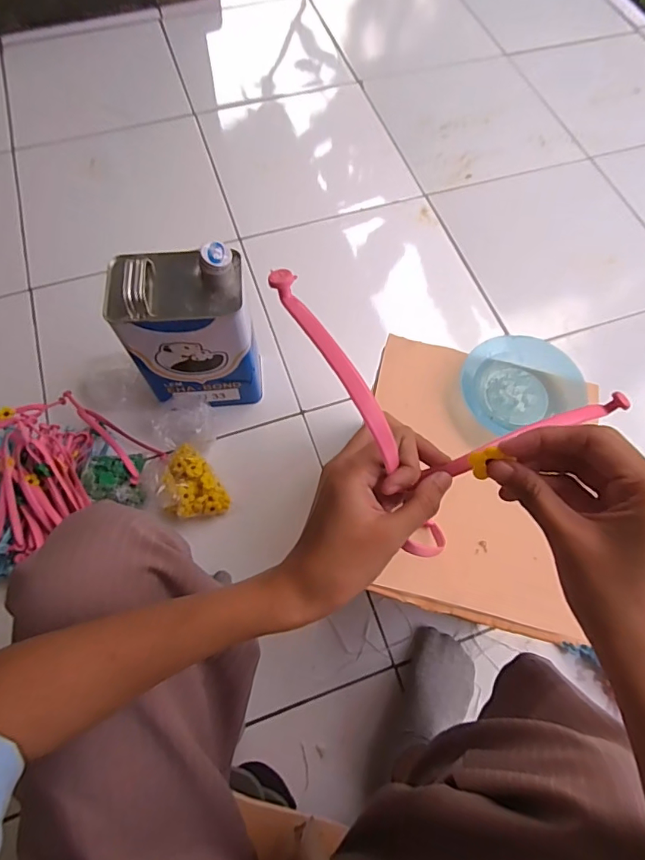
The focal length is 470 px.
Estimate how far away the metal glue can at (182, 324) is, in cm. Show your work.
Edges: (211, 242), (211, 406)
True span ≈ 23.9 cm
Span in the image = 406 - 242 = 164 px
Distance = focal length × true span / span in the image = 470 × 23.9 / 164 = 68.5 cm
